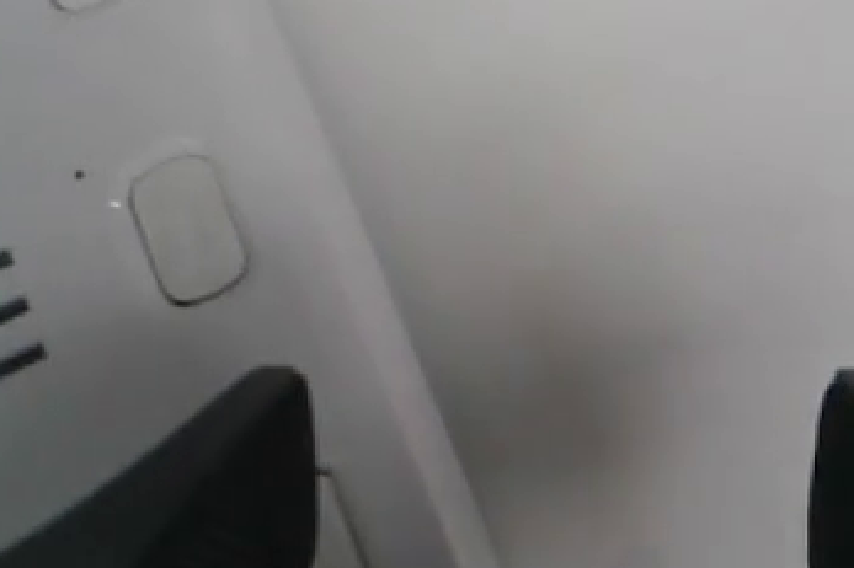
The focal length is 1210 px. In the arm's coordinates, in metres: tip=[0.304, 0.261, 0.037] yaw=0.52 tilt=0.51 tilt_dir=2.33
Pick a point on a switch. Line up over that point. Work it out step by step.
Switch: pixel (180, 205)
Going straight down, the gripper lands at: (597, 472)
Error right in the image ≈ -0.051 m
Error up in the image ≈ 0.034 m
Image right, in the arm's axes = (cos(yaw), sin(yaw)) = (cos(0.52), sin(0.52)) = (0.868, 0.497)
Image up, in the arm's axes = (-sin(yaw), cos(yaw)) = (-0.497, 0.868)
Move = error right × image right + error up × image up = -0.051 × (0.868, 0.497) + 0.034 × (-0.497, 0.868) = (-0.061, 0.004) m
New position = tip + move = (0.304, 0.261) + (-0.061, 0.004) = (0.243, 0.265) m
Length of the move = √((-0.061)² + 0.004²) = 0.061 m
Lined up already (within 0.02 m)? 0.061 ≥ 0.02, so no
